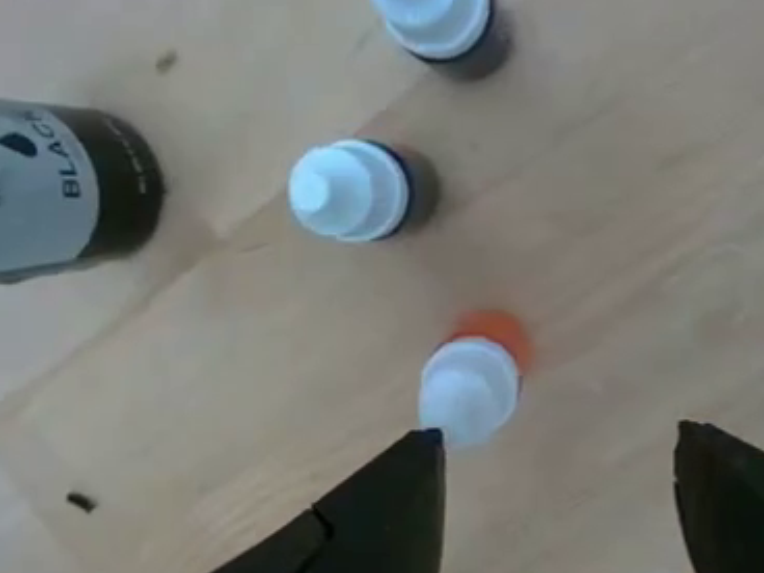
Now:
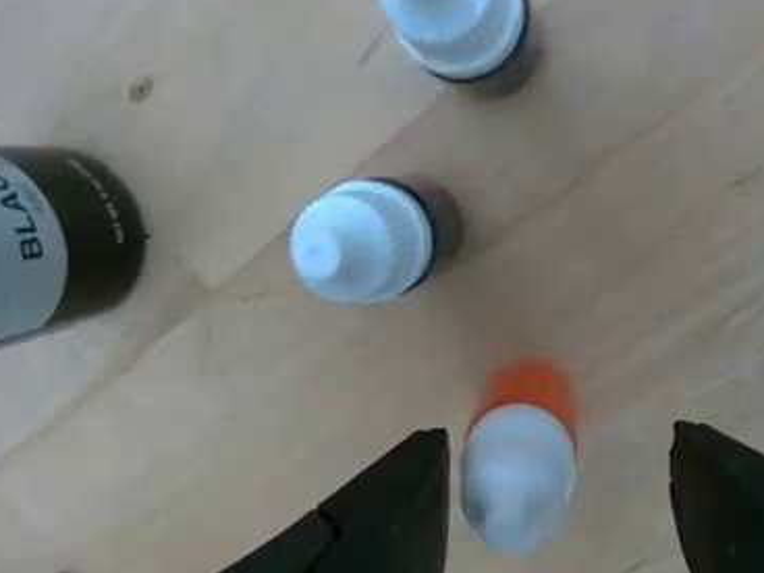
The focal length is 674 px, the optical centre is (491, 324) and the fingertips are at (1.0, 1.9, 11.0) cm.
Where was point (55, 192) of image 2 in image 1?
[91, 144]
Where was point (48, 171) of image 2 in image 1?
[86, 127]
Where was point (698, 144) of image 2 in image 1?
[641, 126]
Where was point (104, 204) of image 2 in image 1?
[131, 159]
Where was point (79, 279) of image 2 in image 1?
[108, 219]
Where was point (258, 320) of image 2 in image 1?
[258, 268]
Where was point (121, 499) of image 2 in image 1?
[132, 427]
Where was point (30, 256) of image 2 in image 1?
[69, 194]
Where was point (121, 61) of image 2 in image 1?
[150, 37]
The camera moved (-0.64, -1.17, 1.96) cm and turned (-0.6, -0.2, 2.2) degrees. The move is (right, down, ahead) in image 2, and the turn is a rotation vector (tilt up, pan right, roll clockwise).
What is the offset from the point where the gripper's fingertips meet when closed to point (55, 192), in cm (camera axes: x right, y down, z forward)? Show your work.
Same point in image 1: (91, 144)
Lens distortion: small
With the camera's turn undone = (91, 144) rotated by (0.6, 0.2, -2.2) degrees = (86, 152)
Disparity in y = 152 - 192 = -40 px
Pixels from centre = 152 - 324 = -172 px
Depth = (focal length · move down - pixels from centre · move ahead) / disparity = (674 · (-1.17) - (-172) · 1.96) / (-40) = (-788.58 - (-337.12)) / (-40) = -451.46 / (-40) = 11.3 cm
Right of the camera = (x - centre x) · depth / focal length = (55 - 491) · 11.3 / 674 = -7.3 cm
Down from the camera = (y - centre y) · depth / focal length = (192 - 324) · 11.3 / 674 = -2.2 cm
From the fingertips = (right, down, depth) - fingertips = (-7.3, -2.2, 11.3) - (1.0, 1.9, 11.0) = (-8.3, -4.1, 0.3) cm
Would the fingertips close on that exact spot? no
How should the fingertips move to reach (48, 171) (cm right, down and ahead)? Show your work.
Same point in image 1: (86, 127)
Lens distortion: small
With the camera's turn undone = (86, 127) rotated by (0.6, 0.2, -2.2) degrees = (81, 135)
Disparity in y = 135 - 171 = -36 px
Pixels from centre = 135 - 324 = -189 px
Depth = (focal length · move down - pixels from centre · move ahead) / disparity = (674 · (-1.17) - (-189) · 1.96) / (-36) = (-788.58 - (-370.44)) / (-36) = -418.14 / (-36) = 11.6 cm
Right of the camera = (x - centre x) · depth / focal length = (48 - 491) · 11.6 / 674 = -7.6 cm
Down from the camera = (y - centre y) · depth / focal length = (171 - 324) · 11.6 / 674 = -2.6 cm
From the fingertips = (right, down, depth) - fingertips = (-7.6, -2.6, 11.6) - (1.0, 1.9, 11.0) = (-8.6, -4.5, 0.6) cm
Would the fingertips close on that exact spot? no
